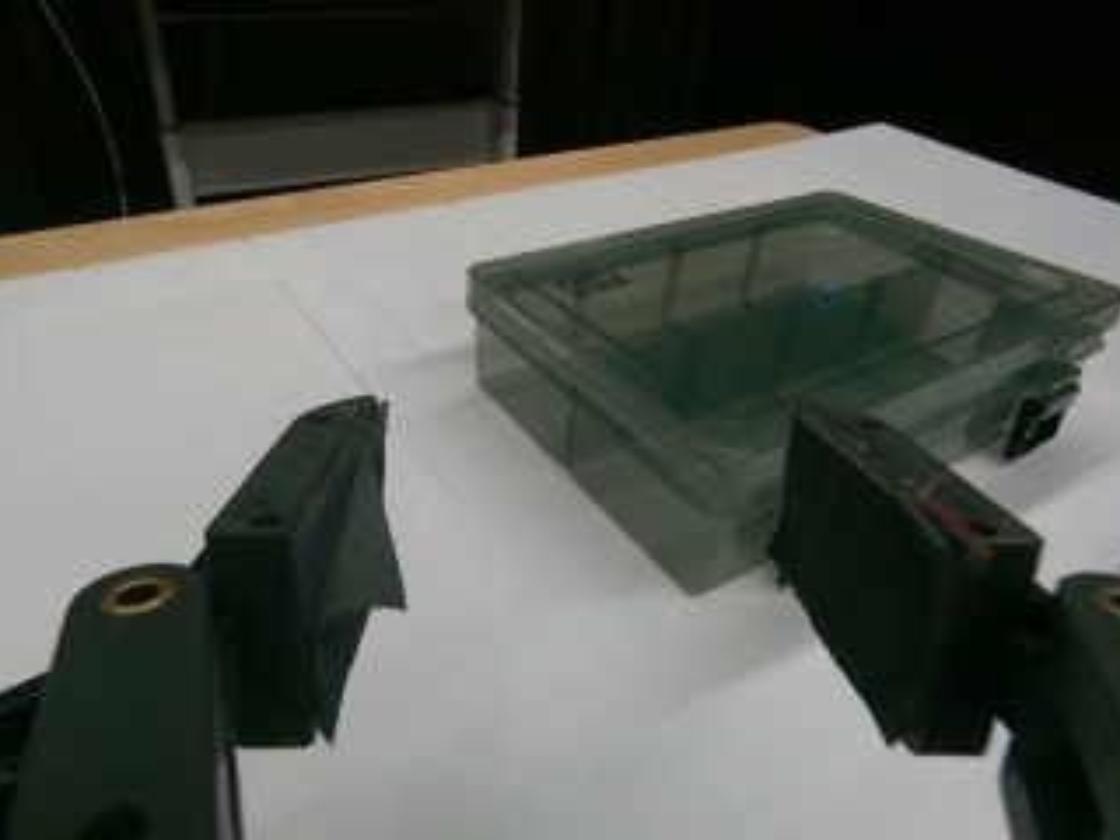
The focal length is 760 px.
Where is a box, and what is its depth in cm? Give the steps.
Position in the image: (995, 323)
Edge pixels: (538, 438), (1116, 316)
Span in the image = sqrt((1116 - 538)^2 + (438 - 316)^2) = 591 px
Physical span ≈ 20.6 cm
Distance = focal length * physical span / span in the image = 760 * 20.6 / 591 = 26.5 cm
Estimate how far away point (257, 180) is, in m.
1.631
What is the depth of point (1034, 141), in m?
1.081
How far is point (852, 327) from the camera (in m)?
0.304
